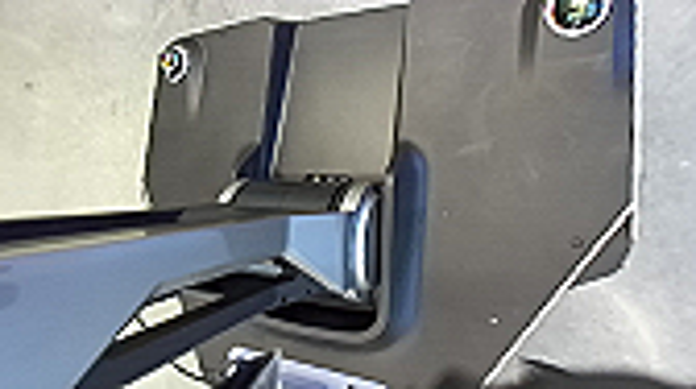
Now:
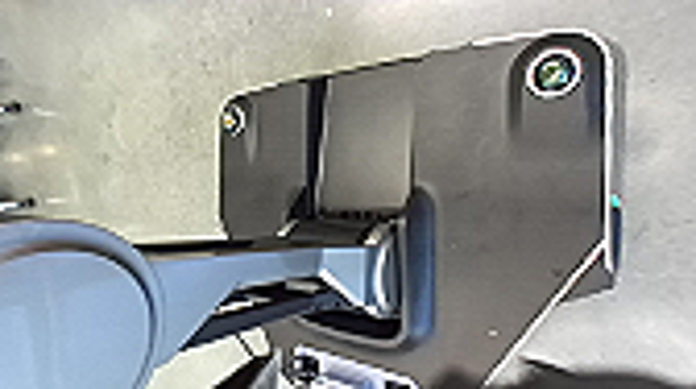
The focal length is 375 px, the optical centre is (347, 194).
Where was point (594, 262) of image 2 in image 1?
[619, 229]
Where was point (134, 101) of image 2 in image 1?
[51, 62]
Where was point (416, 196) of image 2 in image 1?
[403, 151]
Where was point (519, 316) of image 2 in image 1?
[529, 298]
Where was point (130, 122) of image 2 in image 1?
[43, 86]
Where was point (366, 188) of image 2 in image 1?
[336, 150]
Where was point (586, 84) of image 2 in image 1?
[615, 17]
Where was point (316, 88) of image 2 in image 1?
[282, 34]
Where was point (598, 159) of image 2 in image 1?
[627, 108]
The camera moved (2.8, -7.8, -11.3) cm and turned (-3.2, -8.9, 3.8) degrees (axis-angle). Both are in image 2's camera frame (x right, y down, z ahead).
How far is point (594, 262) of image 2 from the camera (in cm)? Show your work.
Match in image 1: (619, 229)
Lens distortion: small
Without the rotation = (619, 229) rotated by (3.2, 8.9, -3.8) degrees = (721, 189)
Disparity in x = 721 - 594 = 127 px
Pixels from centre = 721 - 347 = 374 px
Depth = (focal length · move right - pixels from centre · move ahead) / disparity = (375 · 2.8 - 374 · (-11.3)) / 127 = (1050 - (-4226.2)) / 127 = 5276.2 / 127 = 41.5 cm
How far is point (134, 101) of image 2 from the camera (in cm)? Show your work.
Match in image 1: (51, 62)
Lens distortion: small
Without the rotation = (51, 62) rotated by (3.2, 8.9, -3.8) degrees = (124, 69)
Disparity in y = 69 - 101 = -32 px
Pixels from centre = 69 - 194 = -125 px
Depth = (focal length · move down - pixels from centre · move ahead) / disparity = (375 · (-7.8) - (-125) · (-11.3)) / (-32) = (-2925 - 1412.5) / (-32) = -4337.5 / (-32) = 135.5 cm
